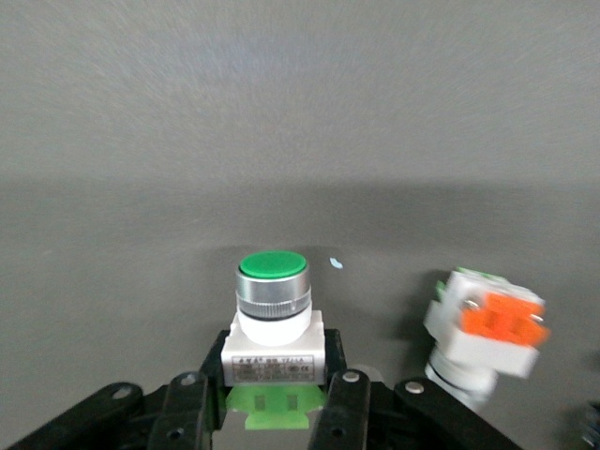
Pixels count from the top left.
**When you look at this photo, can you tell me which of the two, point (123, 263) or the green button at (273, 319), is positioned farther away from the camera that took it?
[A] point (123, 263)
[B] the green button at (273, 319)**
A

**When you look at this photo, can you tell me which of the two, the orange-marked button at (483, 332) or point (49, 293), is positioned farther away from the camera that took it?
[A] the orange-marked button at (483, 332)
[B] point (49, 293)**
B

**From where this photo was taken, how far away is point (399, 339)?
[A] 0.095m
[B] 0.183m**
B

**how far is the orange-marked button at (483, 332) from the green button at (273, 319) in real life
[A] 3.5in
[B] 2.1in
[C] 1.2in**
A

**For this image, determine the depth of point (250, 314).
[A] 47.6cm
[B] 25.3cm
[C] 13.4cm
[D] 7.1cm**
C

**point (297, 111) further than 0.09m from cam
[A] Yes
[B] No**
A

